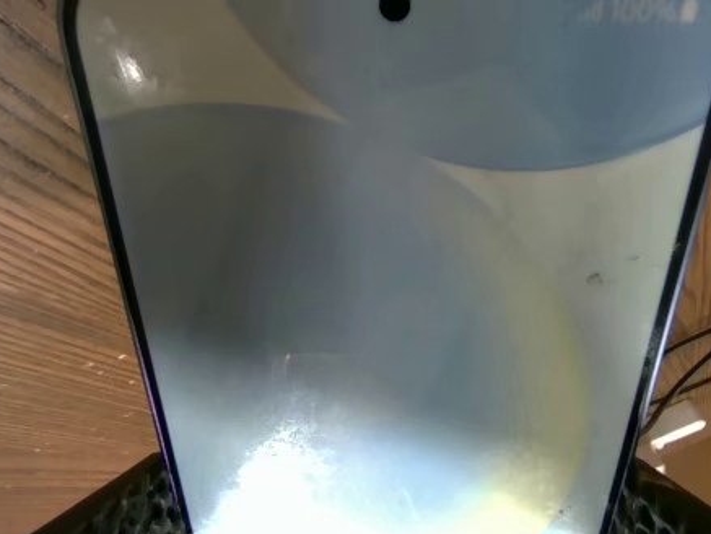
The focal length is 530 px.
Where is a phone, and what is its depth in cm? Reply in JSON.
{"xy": [404, 171], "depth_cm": 6.4}
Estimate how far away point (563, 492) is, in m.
0.08
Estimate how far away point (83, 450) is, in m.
0.23
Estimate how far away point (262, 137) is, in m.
0.06
